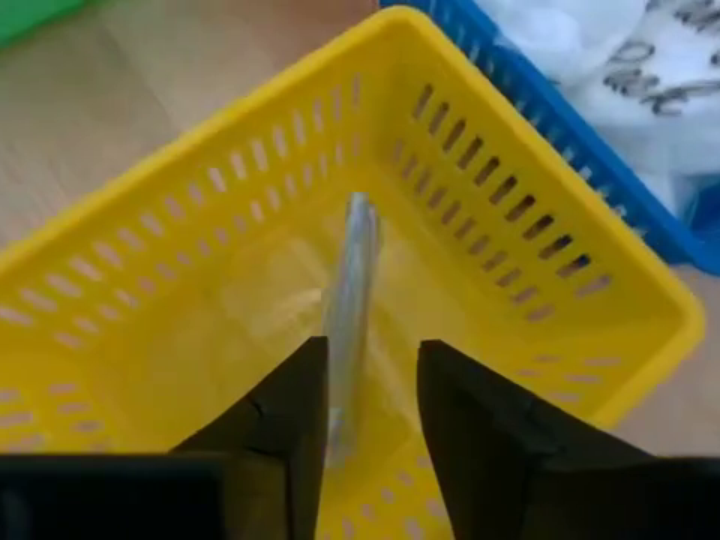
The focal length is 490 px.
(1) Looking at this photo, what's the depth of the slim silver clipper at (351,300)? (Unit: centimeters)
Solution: Estimated at 15.5 centimeters.
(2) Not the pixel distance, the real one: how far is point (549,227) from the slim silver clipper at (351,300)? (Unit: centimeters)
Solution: I get 6.1 centimeters.
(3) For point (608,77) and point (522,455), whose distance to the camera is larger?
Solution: I'd go with point (608,77).
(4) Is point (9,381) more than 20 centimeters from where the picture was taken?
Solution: No
